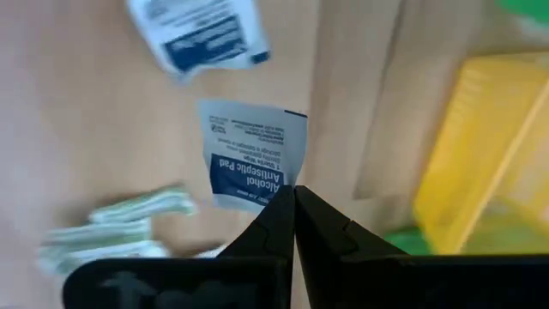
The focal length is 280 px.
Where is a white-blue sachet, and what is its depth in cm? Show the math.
Pixel: (253, 154)
Endpoints: (202, 151), (302, 164)
Apparent span = sqrt((302 - 202)^2 + (164 - 151)^2) = 101 px
True span ≈ 3.8 cm
Depth = focal length * true span / apparent span = 280 * 3.8 / 101 = 10.5 cm
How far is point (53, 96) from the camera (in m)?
0.130
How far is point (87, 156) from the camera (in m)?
0.149
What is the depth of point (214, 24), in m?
0.126
